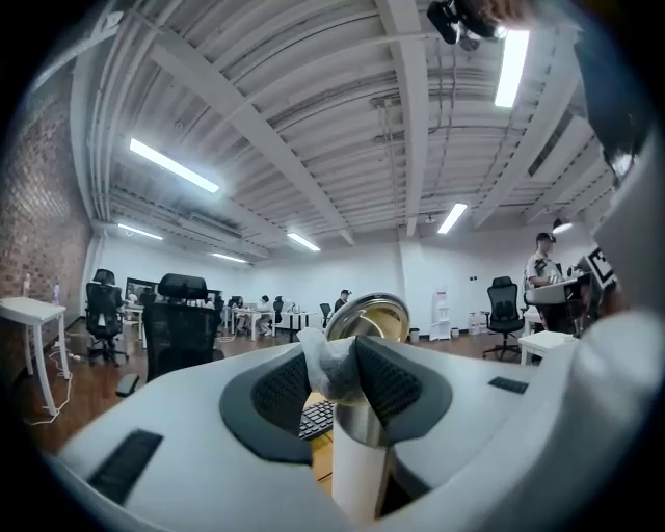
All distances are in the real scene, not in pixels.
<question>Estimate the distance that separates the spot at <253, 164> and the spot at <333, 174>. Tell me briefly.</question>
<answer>Estimated: 120 centimetres.</answer>
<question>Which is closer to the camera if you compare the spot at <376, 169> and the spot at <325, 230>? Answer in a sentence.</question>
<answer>The spot at <376, 169> sits closer.</answer>
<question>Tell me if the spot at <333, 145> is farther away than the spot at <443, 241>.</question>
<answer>No.</answer>
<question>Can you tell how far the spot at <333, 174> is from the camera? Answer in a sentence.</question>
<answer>I'd say 225 centimetres.</answer>
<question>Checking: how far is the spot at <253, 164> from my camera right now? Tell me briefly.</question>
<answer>Approximately 190 centimetres.</answer>
